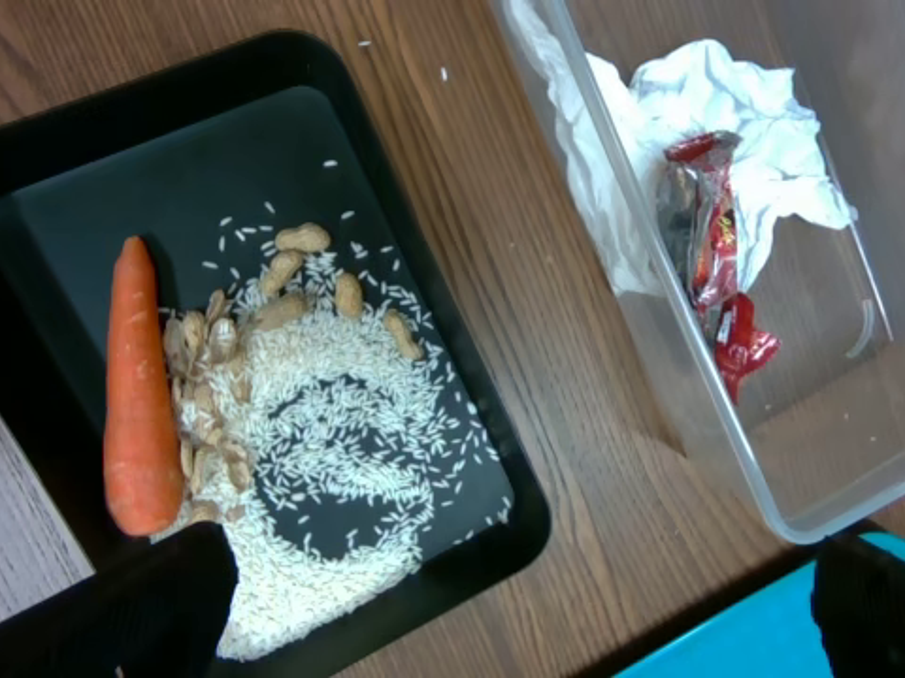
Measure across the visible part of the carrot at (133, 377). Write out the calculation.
True size ≈ 12.7 cm
Opposite edges: (121, 254), (149, 533)
Apparent size = sqrt((149 - 121)^2 + (533 - 254)^2) = 280 px
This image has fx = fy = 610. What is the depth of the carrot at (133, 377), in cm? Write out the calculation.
Distance from the camera = focal length * true size / apparent size = 610 * 12.7 / 280 = 27.7 cm
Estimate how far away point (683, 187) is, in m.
0.303
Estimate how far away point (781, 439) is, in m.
0.378
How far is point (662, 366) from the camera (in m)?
0.339
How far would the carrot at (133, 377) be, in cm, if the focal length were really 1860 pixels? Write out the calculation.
Distance from the camera = focal length * true size / apparent size = 1860 * 12.7 / 280 = 84.4 cm
